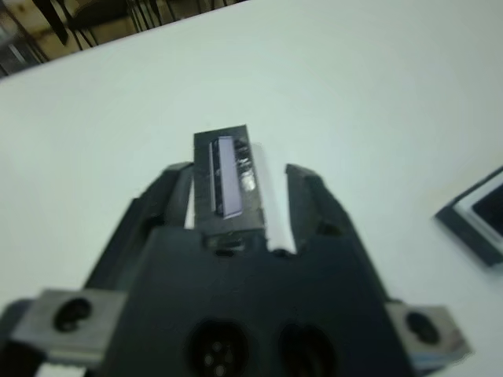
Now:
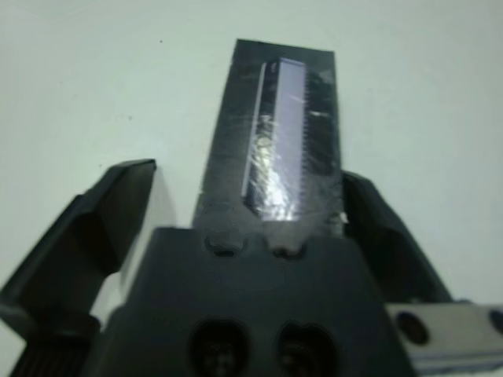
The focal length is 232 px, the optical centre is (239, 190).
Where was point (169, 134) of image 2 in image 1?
hidden
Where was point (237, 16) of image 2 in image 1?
[189, 110]
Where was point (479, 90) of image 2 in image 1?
[348, 109]
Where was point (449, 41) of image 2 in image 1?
[327, 81]
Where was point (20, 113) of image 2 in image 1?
[71, 206]
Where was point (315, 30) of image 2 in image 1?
[238, 104]
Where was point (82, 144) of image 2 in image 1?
[114, 213]
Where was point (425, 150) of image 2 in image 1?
[312, 159]
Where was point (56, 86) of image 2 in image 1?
[89, 184]
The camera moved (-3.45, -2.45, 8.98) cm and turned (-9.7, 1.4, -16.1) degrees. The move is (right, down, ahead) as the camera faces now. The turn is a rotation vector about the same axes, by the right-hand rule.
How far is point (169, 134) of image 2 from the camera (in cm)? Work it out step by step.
Match in image 1: hidden, so can't triangulate
Estimated depth ≈ 14.0 cm
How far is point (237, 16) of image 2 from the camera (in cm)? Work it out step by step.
Match in image 1: (189, 110)
Lens distortion: small
Corrected for the turn = (189, 110) rotated by (9.7, -1.4, 16.1) degrees = (211, 50)
Parallax in y = 50 − 16 = 34 px
Pixels from centre = 50 − 190 = -140 px
Depth = (focal length × move down − pixels from centre × move ahead) / parallax = (232 × (-2.45) − (-140) × 8.98) / 34 = (-568.4 − (-1257.2)) / 34 = 688.8 / 34 = 20.3 cm
